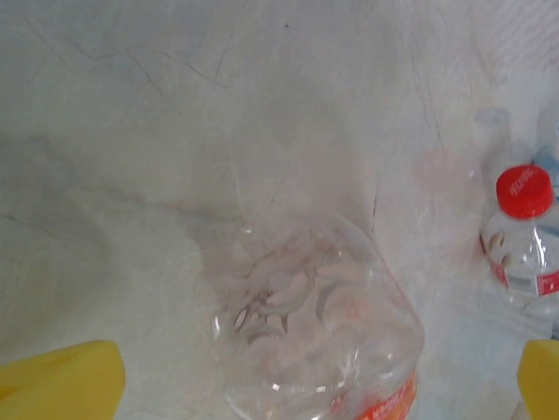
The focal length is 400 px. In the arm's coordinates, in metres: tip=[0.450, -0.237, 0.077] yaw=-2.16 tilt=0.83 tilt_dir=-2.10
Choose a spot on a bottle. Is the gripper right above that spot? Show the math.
Bottle: pixel (532, 239)
Going straight down, the gripper lands at: (196, 279)
Error right in the picture ≈ 0.208 m
Error up in the picture ≈ -0.051 m, ignoring height (the point only appears above the landing spot because of the viewpoint)
Picture right, in the arm's axes = (cos(yaw), sin(yaw)) = (cos(-2.16), sin(-2.16)) = (-0.556, -0.831)
Picture up, in the arm's axes = (-sin(yaw), cos(yaw)) = (0.831, -0.556)
Move = error right × picture right + error up × picture up = 0.208 × (-0.556, -0.831) + (-0.051) × (0.831, -0.556) = (-0.158, -0.144) m
New position = tip + move = (0.450, -0.237) + (-0.158, -0.144) = (0.292, -0.381) m
Distance to move = √((-0.158)² + (-0.144)²) = 0.214 m
Lined up (within 0.02 m)? 0.214 ≥ 0.02, so no
